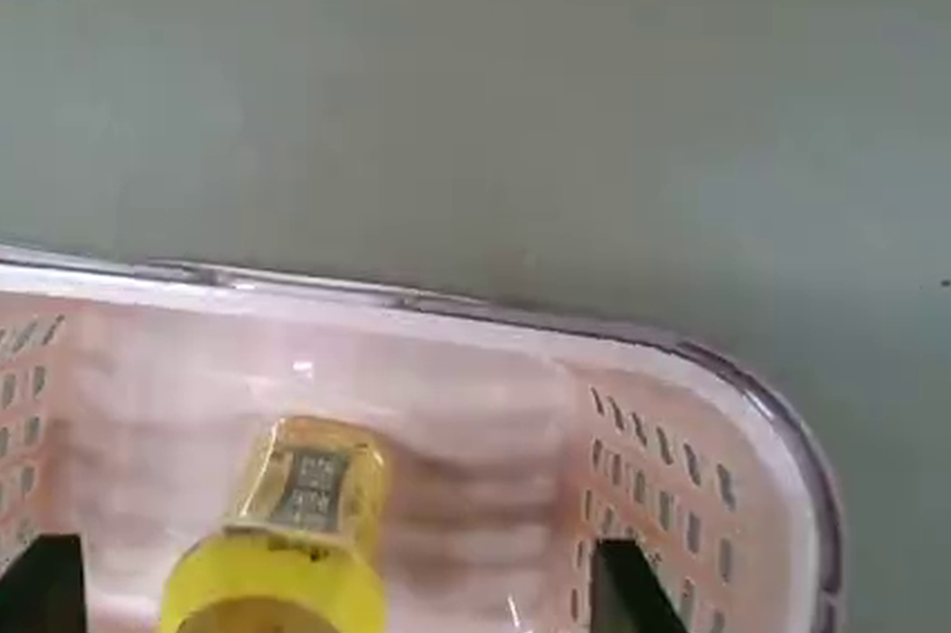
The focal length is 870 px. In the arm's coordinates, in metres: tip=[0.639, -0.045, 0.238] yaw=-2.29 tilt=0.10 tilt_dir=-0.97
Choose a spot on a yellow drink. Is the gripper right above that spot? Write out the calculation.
Yellow drink: at (278, 589)
Spot straight below the gripper: (366, 367)
Offset right in the picture ≈ -0.020 m
Offset up in the picture ≈ -0.032 m
Picture right, in the arm's axes = (cos(yaw), sin(yaw)) = (cos(-2.29), sin(-2.29)) = (-0.659, -0.752)
Picture up, in the arm's axes = (-sin(yaw), cos(yaw)) = (0.752, -0.659)
Move = offset right × picture right + offset up × picture up = -0.020 × (-0.659, -0.752) + (-0.032) × (0.752, -0.659) = (-0.011, 0.036) m
Target = tip + move = (0.639, -0.045) + (-0.011, 0.036) = (0.628, -0.009) m
Distance to move = √((-0.011)² + 0.036²) = 0.038 m
Lined up (within 0.02 m)? 0.038 ≥ 0.02, so no
